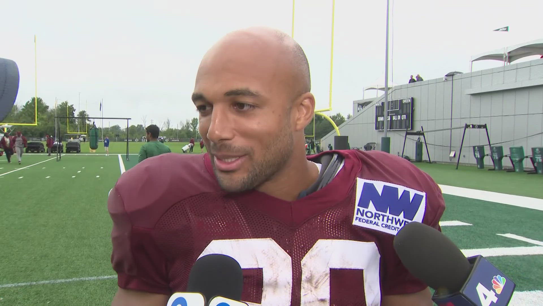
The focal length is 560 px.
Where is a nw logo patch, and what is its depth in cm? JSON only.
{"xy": [387, 206], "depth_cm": 103.4}
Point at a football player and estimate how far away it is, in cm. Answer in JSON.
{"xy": [268, 196], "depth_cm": 100.2}
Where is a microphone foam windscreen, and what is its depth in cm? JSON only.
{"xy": [431, 257], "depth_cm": 87.5}
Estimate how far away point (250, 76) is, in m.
0.953
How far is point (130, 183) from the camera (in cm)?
98.3
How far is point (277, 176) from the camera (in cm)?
101.7
